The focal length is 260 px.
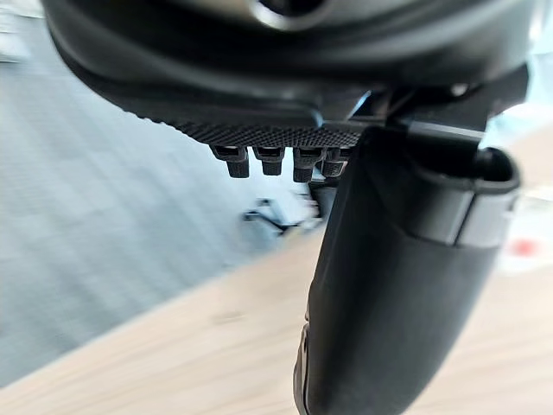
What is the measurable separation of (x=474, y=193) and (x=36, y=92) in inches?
49.75

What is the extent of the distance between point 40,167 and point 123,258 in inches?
14.59

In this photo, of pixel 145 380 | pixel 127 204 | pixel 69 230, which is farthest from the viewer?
pixel 127 204

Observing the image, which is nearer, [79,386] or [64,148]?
[79,386]

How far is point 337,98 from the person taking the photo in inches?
1.83

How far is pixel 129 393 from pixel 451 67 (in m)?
0.28

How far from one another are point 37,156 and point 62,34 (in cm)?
106.8

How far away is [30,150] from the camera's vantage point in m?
0.79

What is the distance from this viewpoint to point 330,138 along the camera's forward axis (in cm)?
6.8

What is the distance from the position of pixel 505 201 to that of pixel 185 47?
5.5 cm

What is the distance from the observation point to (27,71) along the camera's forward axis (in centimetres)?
85.0

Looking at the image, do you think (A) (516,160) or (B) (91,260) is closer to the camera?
(A) (516,160)

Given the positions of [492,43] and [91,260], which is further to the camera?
[91,260]

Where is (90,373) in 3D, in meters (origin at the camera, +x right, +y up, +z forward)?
(-0.160, -0.124, 0.208)

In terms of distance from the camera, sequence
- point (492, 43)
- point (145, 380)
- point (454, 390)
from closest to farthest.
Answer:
point (492, 43) → point (454, 390) → point (145, 380)

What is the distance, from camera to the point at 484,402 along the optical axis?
147 mm

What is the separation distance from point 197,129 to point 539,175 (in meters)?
0.16

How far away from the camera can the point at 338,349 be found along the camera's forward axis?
58mm

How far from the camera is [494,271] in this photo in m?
0.13

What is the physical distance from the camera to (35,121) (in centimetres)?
82.3

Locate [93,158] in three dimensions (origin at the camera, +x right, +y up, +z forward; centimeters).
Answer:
(-68.1, 21.5, 90.7)

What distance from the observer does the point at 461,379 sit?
0.15 m

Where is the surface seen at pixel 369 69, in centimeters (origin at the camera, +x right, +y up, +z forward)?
(1.3, 2.4, 4.1)
